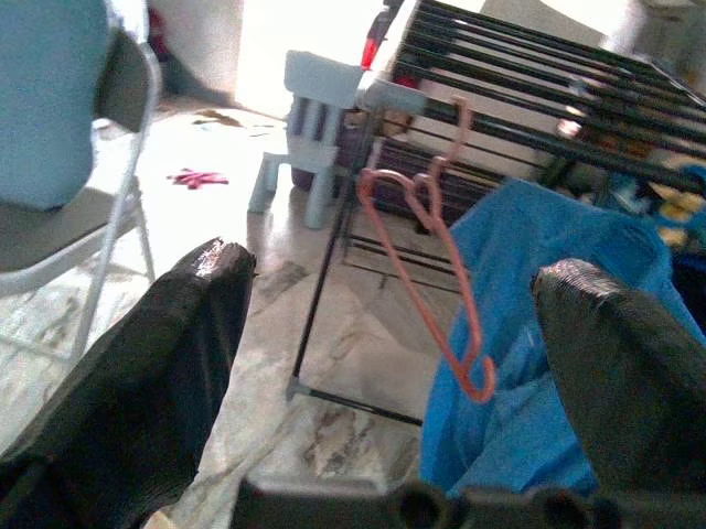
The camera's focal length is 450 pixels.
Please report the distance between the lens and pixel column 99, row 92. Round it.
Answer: 0.86 metres
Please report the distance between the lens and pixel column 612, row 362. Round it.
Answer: 0.07 metres
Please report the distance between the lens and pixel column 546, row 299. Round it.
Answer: 0.10 metres
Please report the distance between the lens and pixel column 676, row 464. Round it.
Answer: 0.06 metres
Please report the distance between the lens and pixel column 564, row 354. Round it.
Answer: 0.09 metres
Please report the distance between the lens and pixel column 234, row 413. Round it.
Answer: 1.05 metres
